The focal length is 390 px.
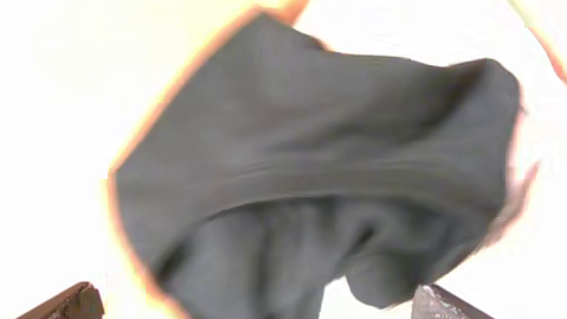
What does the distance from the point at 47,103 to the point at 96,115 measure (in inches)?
1.66

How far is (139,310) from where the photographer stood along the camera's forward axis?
0.497 m

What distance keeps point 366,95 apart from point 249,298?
0.126m

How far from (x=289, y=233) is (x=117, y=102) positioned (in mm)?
225

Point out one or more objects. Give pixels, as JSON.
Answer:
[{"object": "black T-shirt", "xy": [319, 177]}]

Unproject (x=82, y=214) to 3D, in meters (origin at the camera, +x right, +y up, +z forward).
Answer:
(-0.227, -0.061, 0.416)

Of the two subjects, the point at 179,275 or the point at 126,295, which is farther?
the point at 126,295

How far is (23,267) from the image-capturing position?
1.391ft

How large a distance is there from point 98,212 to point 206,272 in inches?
11.03

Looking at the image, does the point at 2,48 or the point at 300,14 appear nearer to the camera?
the point at 2,48

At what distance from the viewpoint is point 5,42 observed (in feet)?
0.861

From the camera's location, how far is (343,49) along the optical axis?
268 millimetres

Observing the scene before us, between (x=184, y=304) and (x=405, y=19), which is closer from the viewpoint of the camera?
(x=184, y=304)

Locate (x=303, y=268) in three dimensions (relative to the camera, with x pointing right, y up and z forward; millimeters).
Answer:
(10, -57, 203)

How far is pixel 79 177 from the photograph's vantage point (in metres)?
0.379

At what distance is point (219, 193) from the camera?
0.209 meters

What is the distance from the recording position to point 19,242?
1.297 feet

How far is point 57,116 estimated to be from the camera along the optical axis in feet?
1.053
